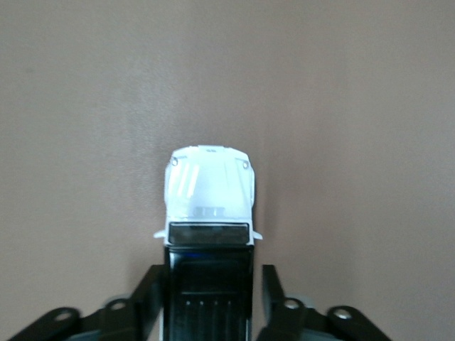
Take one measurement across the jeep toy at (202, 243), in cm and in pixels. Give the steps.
Actual size ≈ 4.4 cm
Opposite edges: (164, 243), (253, 243)
Apparent size = 253 − 164 = 89 px
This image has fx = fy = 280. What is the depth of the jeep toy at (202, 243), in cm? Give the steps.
Distance from the camera = focal length × actual size / apparent size = 280 × 4.4 / 89 = 13.8 cm
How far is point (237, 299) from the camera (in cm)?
13.4
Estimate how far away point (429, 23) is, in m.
0.188
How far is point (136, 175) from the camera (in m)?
0.173
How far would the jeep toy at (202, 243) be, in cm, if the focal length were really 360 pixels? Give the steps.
Distance from the camera = focal length × actual size / apparent size = 360 × 4.4 / 89 = 17.8 cm
